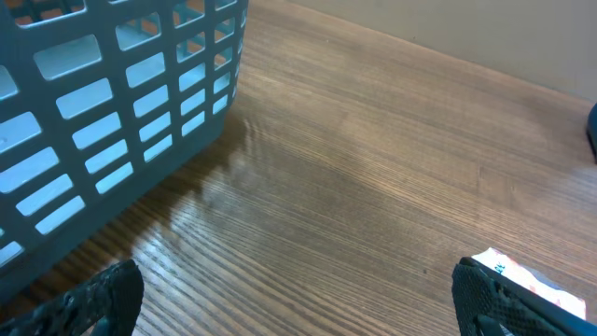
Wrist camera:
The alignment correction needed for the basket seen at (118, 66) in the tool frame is 91 millimetres to the left and 52 millimetres up.
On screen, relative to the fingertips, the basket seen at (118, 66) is higher.
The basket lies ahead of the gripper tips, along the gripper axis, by 88 millimetres.
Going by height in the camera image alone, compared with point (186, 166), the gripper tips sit lower.
